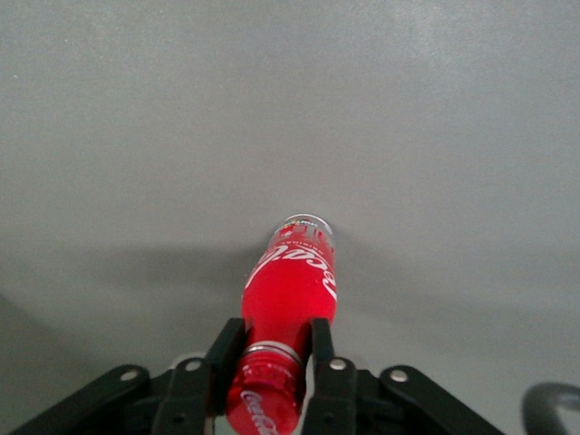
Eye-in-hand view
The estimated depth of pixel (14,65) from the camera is 26.9 cm.
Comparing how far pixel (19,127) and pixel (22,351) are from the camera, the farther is pixel (22,351).
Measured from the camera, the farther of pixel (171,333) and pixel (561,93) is pixel (171,333).
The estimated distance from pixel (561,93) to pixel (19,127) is 42.3 cm.
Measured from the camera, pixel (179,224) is 29.4 cm away.
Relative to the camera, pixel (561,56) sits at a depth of 25.2 cm.
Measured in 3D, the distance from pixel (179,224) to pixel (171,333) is 10.5 cm.
